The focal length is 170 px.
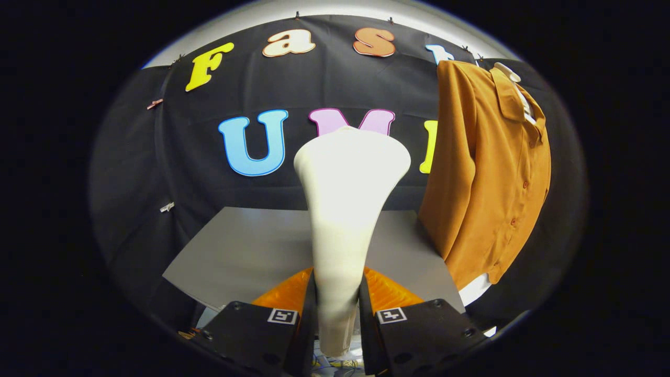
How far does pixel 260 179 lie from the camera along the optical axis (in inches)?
26.81

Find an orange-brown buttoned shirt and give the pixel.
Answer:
(492,173)

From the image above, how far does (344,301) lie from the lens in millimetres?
104

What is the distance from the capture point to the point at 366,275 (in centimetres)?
12.2

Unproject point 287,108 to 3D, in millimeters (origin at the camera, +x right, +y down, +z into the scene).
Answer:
(-200, -391, 566)

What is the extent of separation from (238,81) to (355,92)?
0.502 meters

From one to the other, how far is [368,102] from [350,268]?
27.54 inches

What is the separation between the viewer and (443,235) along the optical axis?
0.797 ft

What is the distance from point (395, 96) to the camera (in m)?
0.587

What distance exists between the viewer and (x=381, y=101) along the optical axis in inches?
23.39

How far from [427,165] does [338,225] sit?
78.8 centimetres

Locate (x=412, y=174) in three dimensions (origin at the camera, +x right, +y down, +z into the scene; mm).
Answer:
(347, -113, 750)

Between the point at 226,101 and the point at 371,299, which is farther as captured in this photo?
the point at 226,101

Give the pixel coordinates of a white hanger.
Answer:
(506, 70)

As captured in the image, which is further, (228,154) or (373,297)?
(228,154)

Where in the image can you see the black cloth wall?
[157, 173]

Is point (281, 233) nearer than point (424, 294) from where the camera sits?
No

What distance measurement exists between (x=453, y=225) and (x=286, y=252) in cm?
27.9

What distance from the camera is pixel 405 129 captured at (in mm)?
657

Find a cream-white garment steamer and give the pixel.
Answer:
(345, 209)

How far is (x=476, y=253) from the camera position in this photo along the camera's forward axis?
0.239 meters
